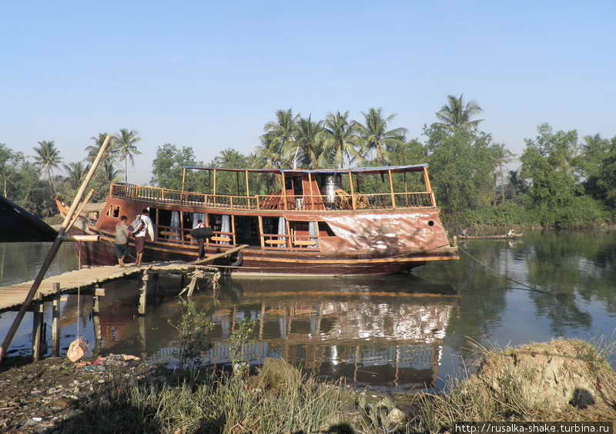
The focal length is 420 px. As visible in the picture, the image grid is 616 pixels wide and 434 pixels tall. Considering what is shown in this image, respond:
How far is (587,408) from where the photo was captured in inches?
198

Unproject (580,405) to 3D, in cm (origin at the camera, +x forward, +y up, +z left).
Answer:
(516, -230, -333)

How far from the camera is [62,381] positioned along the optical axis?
6.67 metres

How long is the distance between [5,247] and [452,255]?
31591 mm

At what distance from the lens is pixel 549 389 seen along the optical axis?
5352mm

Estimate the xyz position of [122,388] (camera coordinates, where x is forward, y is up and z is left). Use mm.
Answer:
(5941, -2417, 2618)

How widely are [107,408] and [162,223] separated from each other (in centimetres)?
1498

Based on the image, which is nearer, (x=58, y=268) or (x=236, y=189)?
(x=58, y=268)

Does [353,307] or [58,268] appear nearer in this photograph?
[353,307]

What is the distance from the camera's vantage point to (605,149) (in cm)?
4850

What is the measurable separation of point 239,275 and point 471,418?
13.5 m

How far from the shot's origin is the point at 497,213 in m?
41.1

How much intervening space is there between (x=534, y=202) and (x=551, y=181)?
10.0 ft

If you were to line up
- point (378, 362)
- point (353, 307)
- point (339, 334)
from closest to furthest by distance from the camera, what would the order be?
point (378, 362)
point (339, 334)
point (353, 307)

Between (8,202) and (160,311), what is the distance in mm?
7961

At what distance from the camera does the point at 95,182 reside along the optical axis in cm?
4553

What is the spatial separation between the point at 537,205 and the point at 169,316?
41192 millimetres

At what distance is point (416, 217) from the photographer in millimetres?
16828

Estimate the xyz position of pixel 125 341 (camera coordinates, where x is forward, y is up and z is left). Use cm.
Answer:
(1002, -296, 434)

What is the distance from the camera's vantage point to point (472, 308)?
1334 cm

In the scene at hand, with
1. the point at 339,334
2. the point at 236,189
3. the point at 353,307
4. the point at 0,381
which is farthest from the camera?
the point at 236,189

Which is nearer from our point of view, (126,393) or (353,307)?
(126,393)

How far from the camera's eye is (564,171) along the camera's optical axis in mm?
44312
